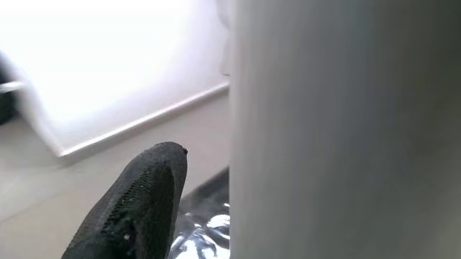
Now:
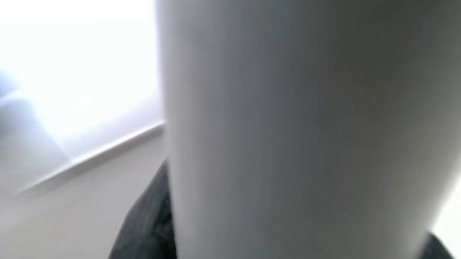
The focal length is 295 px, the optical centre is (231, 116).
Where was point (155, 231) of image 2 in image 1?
on the gripper
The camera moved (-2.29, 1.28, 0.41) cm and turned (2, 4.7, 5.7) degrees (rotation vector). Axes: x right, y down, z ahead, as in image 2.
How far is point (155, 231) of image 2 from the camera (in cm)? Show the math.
In image 1: it moves with the camera, so can't triangulate
Estimated depth ~ 6.6 cm
